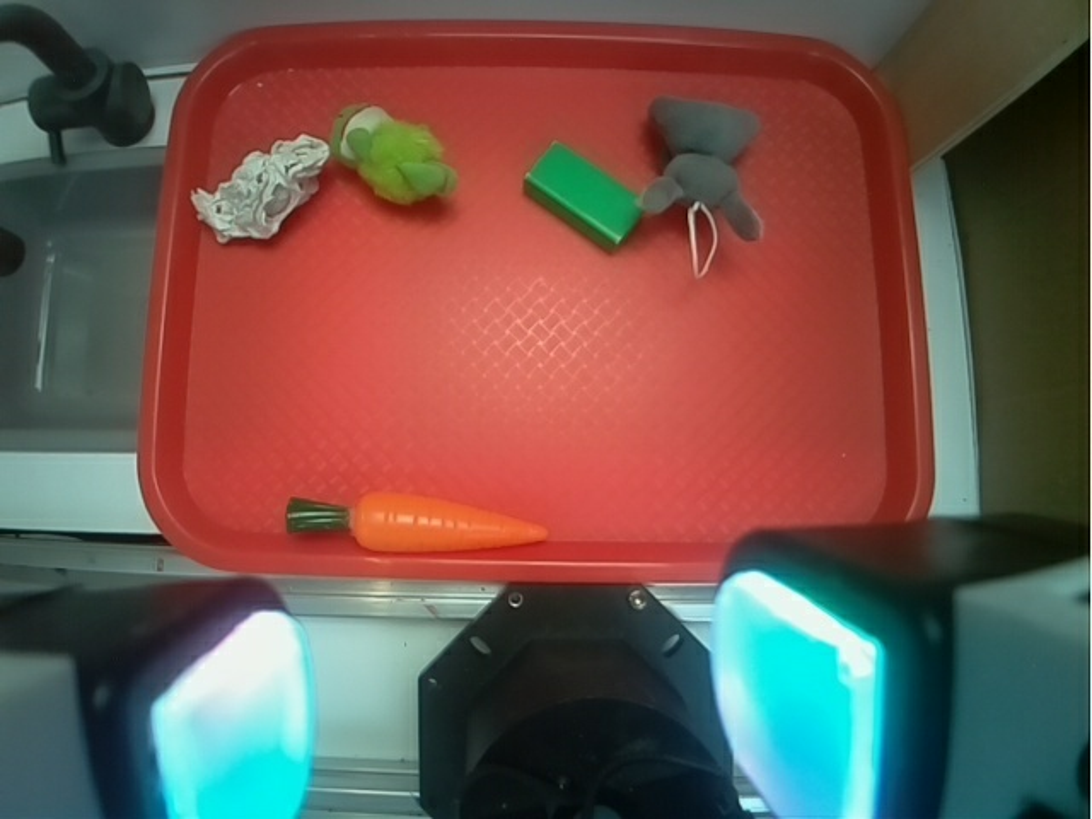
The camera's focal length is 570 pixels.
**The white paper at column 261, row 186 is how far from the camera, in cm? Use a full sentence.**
The white paper at column 261, row 186 sits 26.4 cm from the camera.

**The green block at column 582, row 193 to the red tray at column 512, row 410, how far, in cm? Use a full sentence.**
The 3D distance between the green block at column 582, row 193 and the red tray at column 512, row 410 comes to 11.9 cm.

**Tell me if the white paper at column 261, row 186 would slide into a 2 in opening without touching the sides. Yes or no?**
yes

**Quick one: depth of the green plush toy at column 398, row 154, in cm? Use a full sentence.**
The distance from the camera to the green plush toy at column 398, row 154 is 26.8 cm.

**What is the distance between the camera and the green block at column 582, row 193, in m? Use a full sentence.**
The green block at column 582, row 193 has a depth from the camera of 0.292 m.

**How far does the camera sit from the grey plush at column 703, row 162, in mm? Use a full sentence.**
From where the picture was taken, the grey plush at column 703, row 162 is about 276 mm away.

